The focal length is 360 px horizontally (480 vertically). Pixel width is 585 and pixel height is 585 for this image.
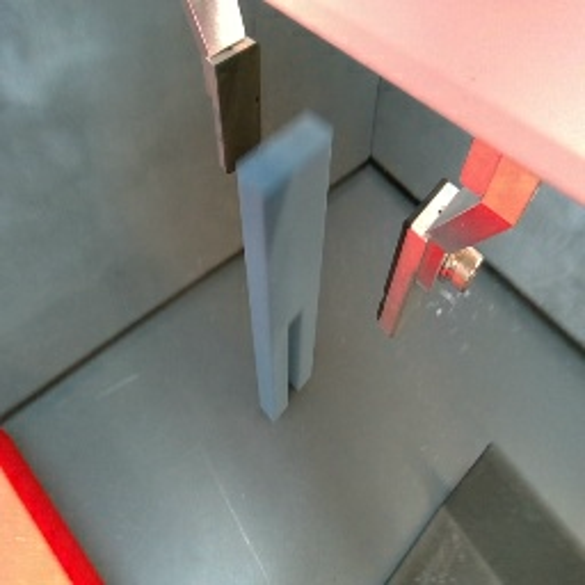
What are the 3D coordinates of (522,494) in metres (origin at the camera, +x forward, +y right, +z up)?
(0.190, 0.127, -0.080)

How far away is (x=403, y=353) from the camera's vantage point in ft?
0.885

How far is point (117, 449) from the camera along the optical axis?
236mm

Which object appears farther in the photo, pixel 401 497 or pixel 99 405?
pixel 99 405

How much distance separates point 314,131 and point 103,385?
0.207 m

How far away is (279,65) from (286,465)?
0.246 m

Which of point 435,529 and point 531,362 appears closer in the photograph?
point 435,529

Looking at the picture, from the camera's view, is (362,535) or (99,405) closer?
(362,535)

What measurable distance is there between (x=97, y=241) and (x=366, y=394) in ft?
0.693

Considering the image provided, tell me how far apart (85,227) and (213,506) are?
0.170 meters

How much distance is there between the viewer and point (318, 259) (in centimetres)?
18.4

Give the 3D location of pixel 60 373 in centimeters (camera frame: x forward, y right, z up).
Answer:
(25.3, -16.0, -4.2)

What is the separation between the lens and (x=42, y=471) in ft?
0.750

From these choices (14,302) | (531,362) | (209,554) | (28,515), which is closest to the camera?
(28,515)

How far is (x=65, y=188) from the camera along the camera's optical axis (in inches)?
9.73

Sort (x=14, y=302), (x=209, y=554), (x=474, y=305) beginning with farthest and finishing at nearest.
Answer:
(x=474, y=305), (x=14, y=302), (x=209, y=554)

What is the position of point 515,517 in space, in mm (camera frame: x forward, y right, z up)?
(191, 124, -90)

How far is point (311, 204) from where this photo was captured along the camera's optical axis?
15.5 centimetres

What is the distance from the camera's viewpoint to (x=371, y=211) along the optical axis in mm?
341

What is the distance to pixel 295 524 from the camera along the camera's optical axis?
0.215 m

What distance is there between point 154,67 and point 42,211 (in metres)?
0.112

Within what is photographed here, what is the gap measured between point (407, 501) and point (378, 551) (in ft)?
0.099

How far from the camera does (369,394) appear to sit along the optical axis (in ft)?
0.834
